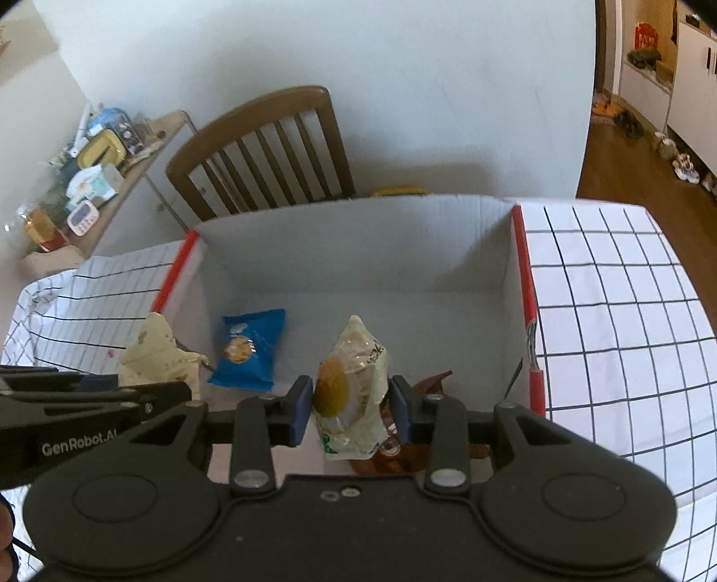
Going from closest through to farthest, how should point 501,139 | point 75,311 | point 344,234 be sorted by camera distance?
1. point 344,234
2. point 75,311
3. point 501,139

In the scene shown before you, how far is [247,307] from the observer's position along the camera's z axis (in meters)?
0.35

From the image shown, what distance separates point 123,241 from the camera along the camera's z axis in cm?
64.8

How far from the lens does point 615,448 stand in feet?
0.61

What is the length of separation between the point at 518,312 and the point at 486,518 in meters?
0.17

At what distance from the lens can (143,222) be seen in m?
0.71

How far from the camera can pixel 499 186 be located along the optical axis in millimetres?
1065

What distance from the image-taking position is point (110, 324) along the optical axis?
1.382 feet

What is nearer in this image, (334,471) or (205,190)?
(334,471)

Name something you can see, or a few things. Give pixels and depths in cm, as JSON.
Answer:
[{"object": "checked cloth", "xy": [618, 313], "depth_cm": 24.1}, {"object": "brown-yellow snack", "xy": [354, 389], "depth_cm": 13.1}, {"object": "box", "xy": [358, 250], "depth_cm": 27.9}]

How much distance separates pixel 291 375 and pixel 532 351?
0.21 metres

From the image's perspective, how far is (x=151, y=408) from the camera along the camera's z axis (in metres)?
0.12

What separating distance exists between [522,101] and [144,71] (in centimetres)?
118.1

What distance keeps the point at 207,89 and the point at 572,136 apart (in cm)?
118.7

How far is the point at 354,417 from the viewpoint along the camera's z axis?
0.13 m

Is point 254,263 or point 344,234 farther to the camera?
point 254,263

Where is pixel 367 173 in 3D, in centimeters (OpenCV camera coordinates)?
(5.1, -45.1, 108.5)

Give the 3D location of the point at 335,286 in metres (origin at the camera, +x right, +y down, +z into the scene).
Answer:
(-0.016, -0.018, 0.323)
